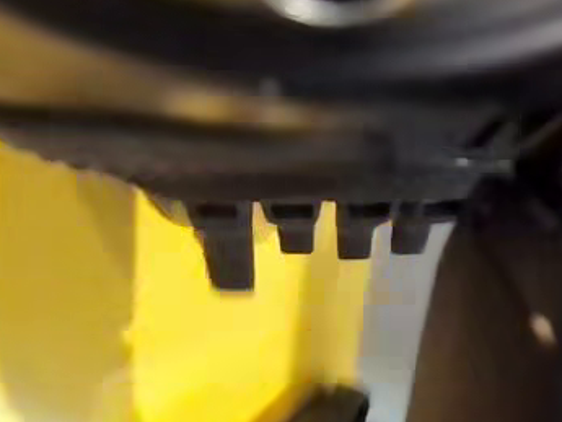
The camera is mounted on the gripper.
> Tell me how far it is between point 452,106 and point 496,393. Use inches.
1.2 inches
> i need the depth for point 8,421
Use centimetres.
10.3 centimetres
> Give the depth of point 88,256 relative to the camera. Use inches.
4.7 inches
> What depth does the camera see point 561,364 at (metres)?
0.040 metres
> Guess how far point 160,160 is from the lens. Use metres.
0.067 metres
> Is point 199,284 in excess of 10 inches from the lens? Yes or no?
No
